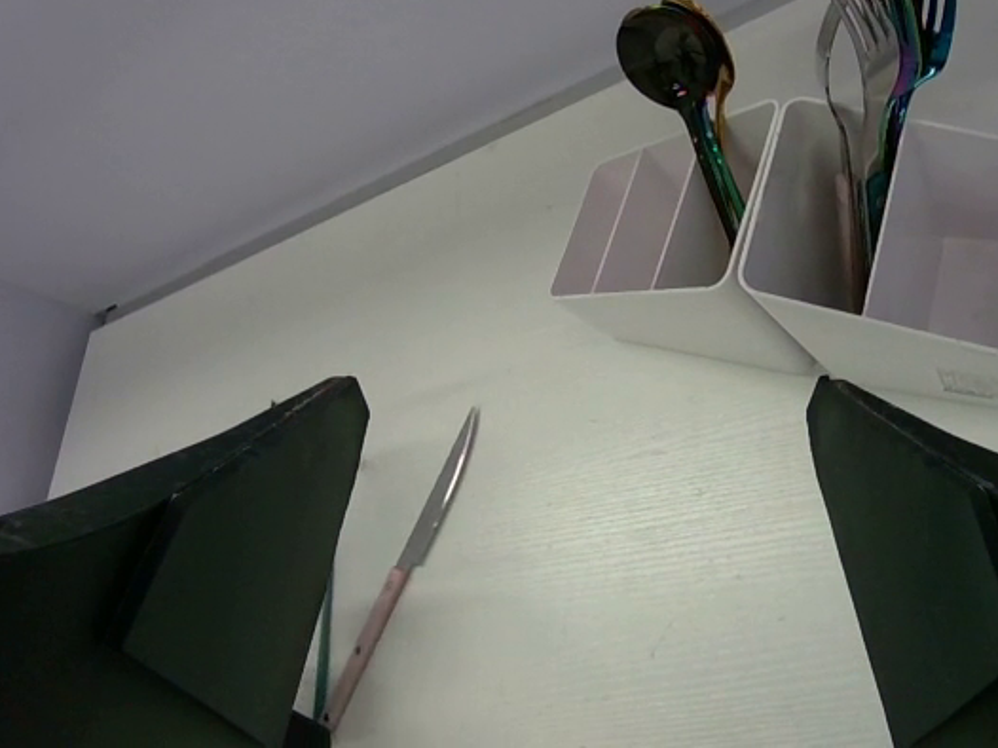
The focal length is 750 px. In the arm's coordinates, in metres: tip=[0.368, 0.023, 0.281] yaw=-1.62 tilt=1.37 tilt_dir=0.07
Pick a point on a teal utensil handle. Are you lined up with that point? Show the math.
Teal utensil handle: pixel (721, 183)
Spot straight below the gripper: (878, 561)
Gap right in the picture ≈ -0.025 m
Gap up in the picture ≈ 0.171 m
Picture right, in the arm's axes = (cos(yaw), sin(yaw)) = (cos(-1.62), sin(-1.62)) = (-0.049, -0.999)
Picture up, in the arm's axes = (-sin(yaw), cos(yaw)) = (0.999, -0.049)
Move = gap right * picture right + gap up * picture up = -0.025 * (-0.049, -0.999) + 0.171 * (0.999, -0.049) = (0.172, 0.017) m
Goal = tip + move = (0.368, 0.023) + (0.172, 0.017) = (0.540, 0.040) m
Length of the move = sqrt(0.172^2 + 0.017^2) = 0.173 m
Lined up (within 0.02 m)? 0.173 >= 0.02, so no
